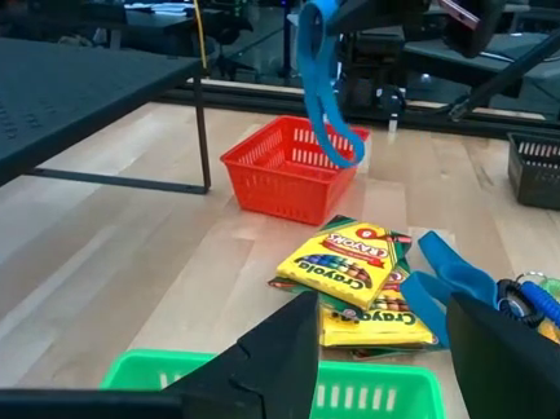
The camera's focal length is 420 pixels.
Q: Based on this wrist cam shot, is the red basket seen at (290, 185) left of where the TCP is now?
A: Yep.
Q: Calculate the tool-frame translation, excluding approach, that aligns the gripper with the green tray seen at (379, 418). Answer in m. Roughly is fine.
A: Aligning the claw with the green tray seen at (379, 418) in the gripper frame takes 0.01 m to the right and 0.10 m down.
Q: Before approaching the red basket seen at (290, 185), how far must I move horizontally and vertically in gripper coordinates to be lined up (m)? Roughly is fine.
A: It's 0.06 m to the left and 0.03 m down in the gripper's frame.
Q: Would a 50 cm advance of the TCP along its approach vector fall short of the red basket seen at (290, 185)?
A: Nope.
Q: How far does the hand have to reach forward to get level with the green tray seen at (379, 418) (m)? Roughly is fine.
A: 0.06 m from the fingertips.
